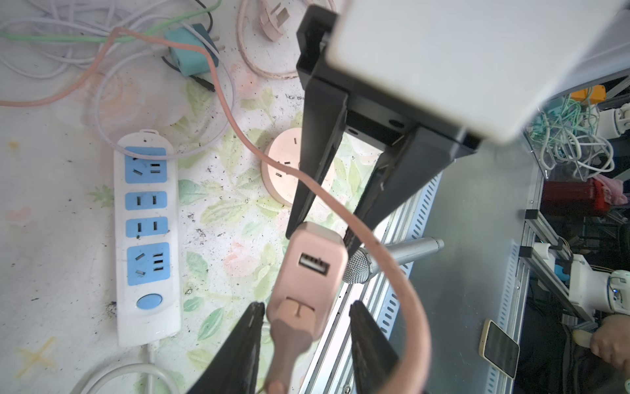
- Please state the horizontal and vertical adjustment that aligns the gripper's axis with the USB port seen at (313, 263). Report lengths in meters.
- 0.004 m right and 0.021 m up
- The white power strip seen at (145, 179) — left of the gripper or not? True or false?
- True
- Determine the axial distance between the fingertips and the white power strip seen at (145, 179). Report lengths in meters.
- 0.141 m
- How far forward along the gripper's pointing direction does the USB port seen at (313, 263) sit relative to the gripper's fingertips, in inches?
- 0.3 in
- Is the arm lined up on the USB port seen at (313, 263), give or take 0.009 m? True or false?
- False
